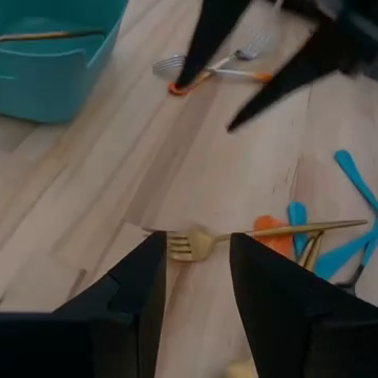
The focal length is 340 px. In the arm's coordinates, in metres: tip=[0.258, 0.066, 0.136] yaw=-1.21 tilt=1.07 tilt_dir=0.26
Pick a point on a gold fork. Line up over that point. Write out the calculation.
Gold fork: pixel (197, 244)
Where the gripper would land: (147, 365)
Offset right in the image ≈ 0.034 m
Offset up in the image ≈ 0.090 m
Image right, in the arm's axes = (cos(yaw), sin(yaw)) = (cos(-1.21), sin(-1.21)) = (0.353, -0.936)
Image up, in the arm's axes = (-sin(yaw), cos(yaw)) = (0.936, 0.353)
Move = offset right × image right + offset up × image up = 0.034 × (0.353, -0.936) + 0.090 × (0.936, 0.353) = (0.096, 0.000) m
Target = tip + move = (0.258, 0.066) + (0.096, 0.000) = (0.354, 0.066) m
Length of the move = √(0.096² + 0.000²) = 0.096 m
Lined up before moving (within 0.02 m)? 0.096 ≥ 0.02, so no
